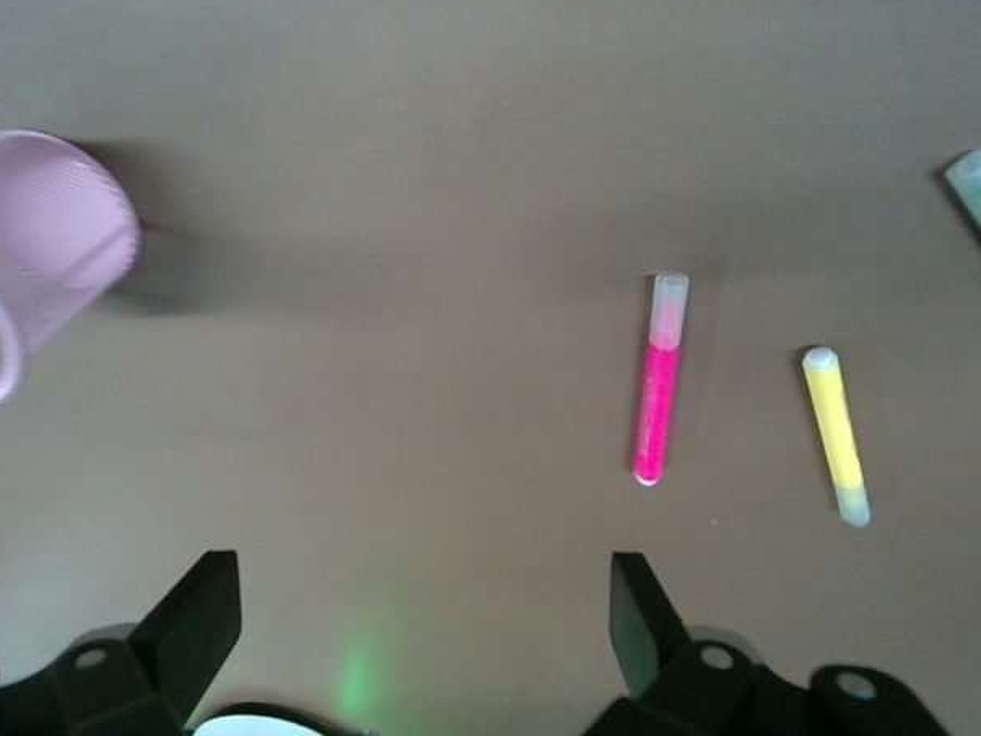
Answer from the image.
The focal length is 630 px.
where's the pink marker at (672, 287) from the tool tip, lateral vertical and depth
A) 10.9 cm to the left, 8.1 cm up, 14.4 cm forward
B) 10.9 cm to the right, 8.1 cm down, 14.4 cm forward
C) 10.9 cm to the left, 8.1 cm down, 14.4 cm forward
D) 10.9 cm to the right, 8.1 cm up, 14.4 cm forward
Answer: D) 10.9 cm to the right, 8.1 cm up, 14.4 cm forward
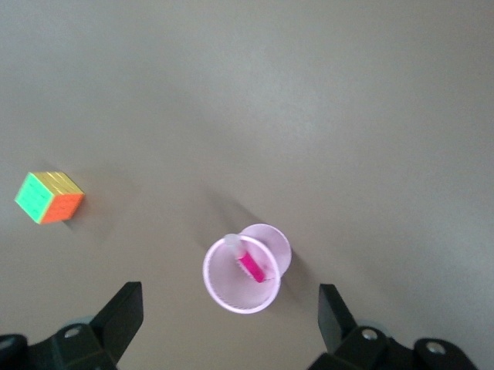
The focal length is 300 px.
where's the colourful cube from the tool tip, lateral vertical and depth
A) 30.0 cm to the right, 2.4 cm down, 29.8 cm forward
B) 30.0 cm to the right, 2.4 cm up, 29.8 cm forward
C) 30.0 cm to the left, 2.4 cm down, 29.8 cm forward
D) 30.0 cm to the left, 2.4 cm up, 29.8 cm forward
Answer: D) 30.0 cm to the left, 2.4 cm up, 29.8 cm forward
